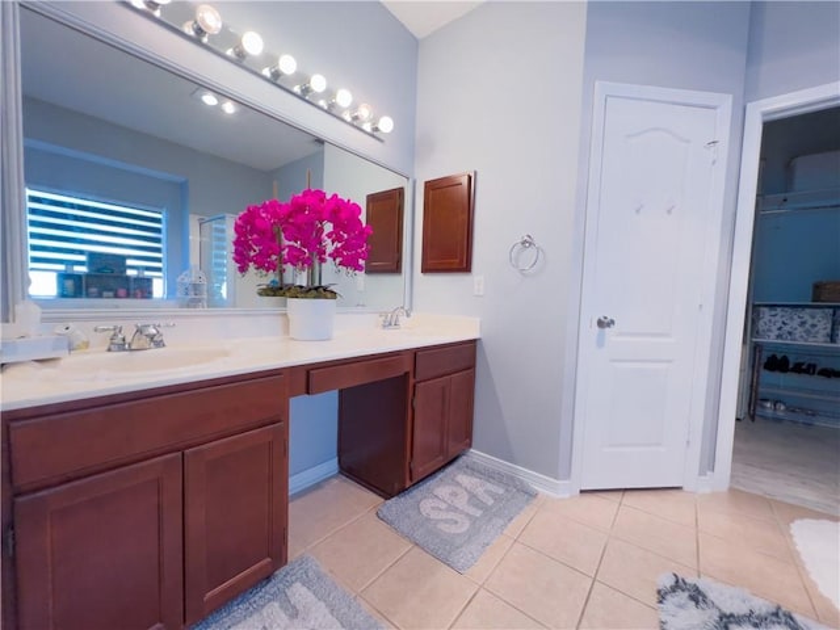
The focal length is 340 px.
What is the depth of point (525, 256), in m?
1.90
